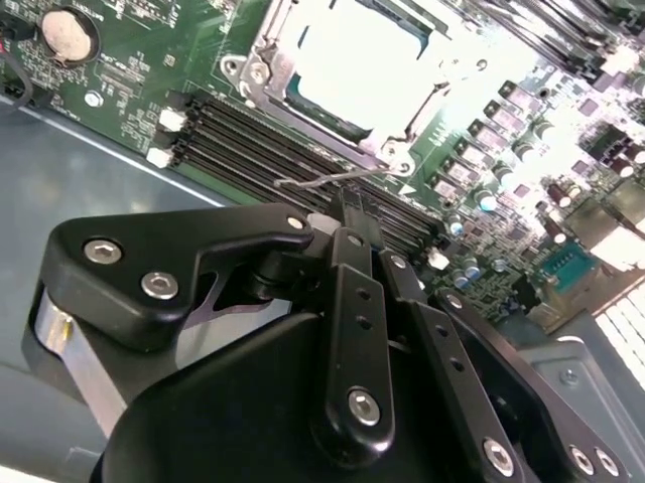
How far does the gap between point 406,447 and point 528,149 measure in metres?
0.160

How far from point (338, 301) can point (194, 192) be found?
0.474ft

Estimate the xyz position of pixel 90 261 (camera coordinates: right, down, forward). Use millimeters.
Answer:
(-40, 4, 69)

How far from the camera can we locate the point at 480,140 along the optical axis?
18.2cm

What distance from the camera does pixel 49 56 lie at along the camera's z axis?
6.89 inches

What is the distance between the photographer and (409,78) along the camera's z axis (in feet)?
0.558

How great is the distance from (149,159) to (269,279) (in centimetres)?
11.3

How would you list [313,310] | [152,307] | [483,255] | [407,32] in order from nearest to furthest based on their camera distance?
[152,307], [313,310], [407,32], [483,255]

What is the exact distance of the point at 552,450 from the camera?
0.257ft

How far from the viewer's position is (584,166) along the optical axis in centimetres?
19.2

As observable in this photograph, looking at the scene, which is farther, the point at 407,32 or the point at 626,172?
the point at 626,172

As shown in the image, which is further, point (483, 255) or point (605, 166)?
point (483, 255)

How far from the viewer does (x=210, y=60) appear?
0.580 feet

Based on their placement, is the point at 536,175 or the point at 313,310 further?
the point at 536,175

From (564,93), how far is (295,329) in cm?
16.9

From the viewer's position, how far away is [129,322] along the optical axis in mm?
66

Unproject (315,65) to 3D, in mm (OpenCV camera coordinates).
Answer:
(-2, -73, 168)

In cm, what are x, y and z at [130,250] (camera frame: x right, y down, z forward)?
(-3.6, 0.2, 7.5)

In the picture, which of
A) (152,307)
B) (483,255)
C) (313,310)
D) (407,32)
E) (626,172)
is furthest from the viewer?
(483,255)

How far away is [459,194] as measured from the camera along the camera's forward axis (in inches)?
8.07

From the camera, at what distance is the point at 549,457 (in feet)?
0.257

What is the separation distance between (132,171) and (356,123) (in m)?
0.111

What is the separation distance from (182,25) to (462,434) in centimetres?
18.1
